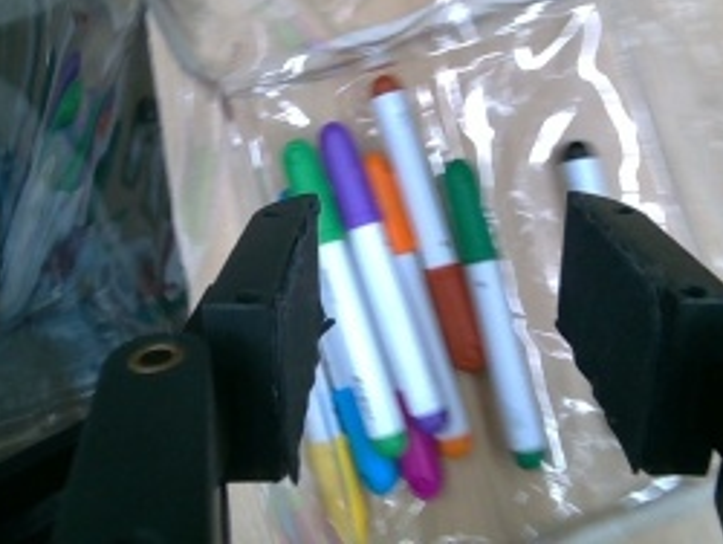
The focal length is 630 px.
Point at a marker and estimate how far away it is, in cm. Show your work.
Pixel: (478, 253)
Edge pixels: (456, 160), (532, 466)
Apparent size = √((532 - 456)² + (466 - 160)²) = 315 px
Real size ≈ 13.5 cm
Depth = focal length × real size / apparent size = 630 × 13.5 / 315 = 27.0 cm
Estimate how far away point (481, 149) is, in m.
0.29
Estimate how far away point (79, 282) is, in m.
0.30
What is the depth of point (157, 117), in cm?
29.5
